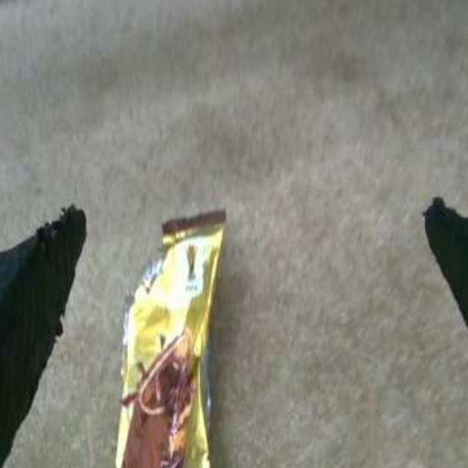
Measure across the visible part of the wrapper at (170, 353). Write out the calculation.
Physical span: about 5.3 cm
Endpoints: (123, 352), (206, 355)
Span in pixels = sqrt((206 - 123)^2 + (355 - 352)^2) = 83 px
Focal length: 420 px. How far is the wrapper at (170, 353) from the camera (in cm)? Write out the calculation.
Distance from the camera = focal length * physical span / span in pixels = 420 * 5.3 / 83 = 26.8 cm
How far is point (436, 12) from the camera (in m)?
0.397
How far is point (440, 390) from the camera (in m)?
0.247
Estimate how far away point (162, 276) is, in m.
0.276
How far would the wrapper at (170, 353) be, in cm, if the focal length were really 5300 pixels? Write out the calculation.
Distance from the camera = focal length * physical span / span in pixels = 5300 * 5.3 / 83 = 338.4 cm
